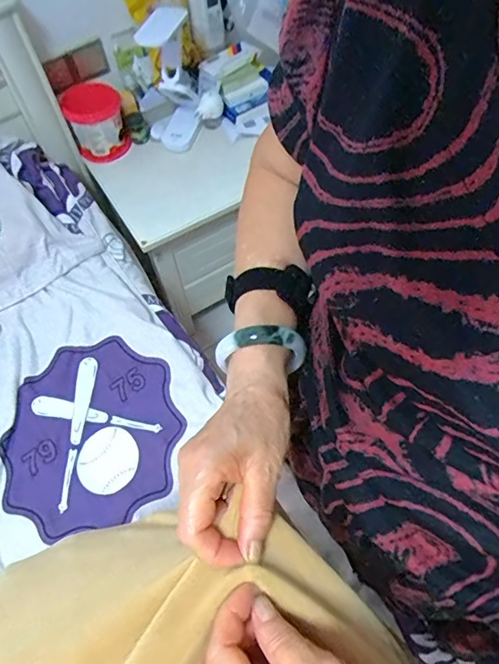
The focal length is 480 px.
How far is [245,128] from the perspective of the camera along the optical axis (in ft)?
4.027

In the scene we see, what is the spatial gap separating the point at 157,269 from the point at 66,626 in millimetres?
947

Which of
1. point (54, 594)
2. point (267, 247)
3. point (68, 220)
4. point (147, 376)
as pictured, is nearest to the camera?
point (54, 594)

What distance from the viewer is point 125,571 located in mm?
330

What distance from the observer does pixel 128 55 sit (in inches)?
47.83

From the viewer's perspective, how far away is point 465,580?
0.980 feet

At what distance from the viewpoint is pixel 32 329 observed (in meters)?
0.923

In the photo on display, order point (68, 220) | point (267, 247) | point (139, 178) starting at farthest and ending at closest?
point (139, 178), point (68, 220), point (267, 247)

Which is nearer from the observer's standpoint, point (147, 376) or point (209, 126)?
point (147, 376)

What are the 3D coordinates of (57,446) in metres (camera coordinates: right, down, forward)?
(-0.330, 0.197, 0.828)

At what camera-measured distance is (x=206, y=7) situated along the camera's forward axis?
120.5 cm

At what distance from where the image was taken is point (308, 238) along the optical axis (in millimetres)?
285

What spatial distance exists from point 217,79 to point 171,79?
14.8cm

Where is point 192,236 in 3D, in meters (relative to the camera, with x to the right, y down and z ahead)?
(-0.138, -0.233, 1.174)

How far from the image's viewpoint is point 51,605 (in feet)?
1.045

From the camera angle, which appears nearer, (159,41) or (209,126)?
(159,41)

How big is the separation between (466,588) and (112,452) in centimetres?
63.9

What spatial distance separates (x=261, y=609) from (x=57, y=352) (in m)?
0.738

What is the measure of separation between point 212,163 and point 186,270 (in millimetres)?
275

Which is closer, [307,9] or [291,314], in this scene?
[307,9]

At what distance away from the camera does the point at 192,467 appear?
297 millimetres

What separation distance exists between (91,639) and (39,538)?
553 mm

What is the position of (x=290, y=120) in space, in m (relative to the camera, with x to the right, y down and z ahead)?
(0.031, -0.158, 0.361)
